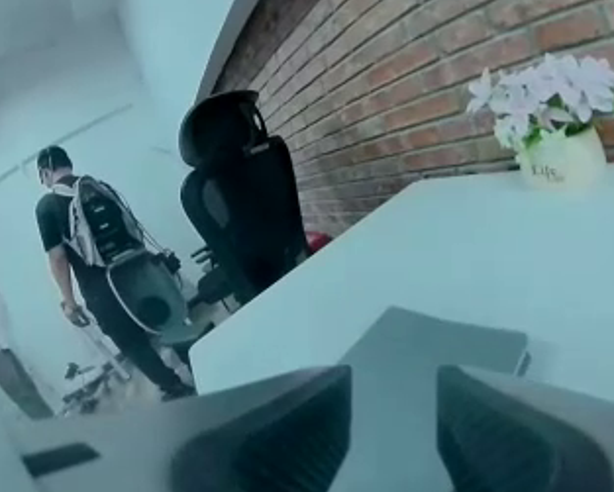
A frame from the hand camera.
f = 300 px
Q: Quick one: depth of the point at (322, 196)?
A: Close to 1.261 m.
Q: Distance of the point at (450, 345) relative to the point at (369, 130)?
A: My estimate is 0.711 m.
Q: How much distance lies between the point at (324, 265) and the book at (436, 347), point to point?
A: They're about 0.316 m apart.
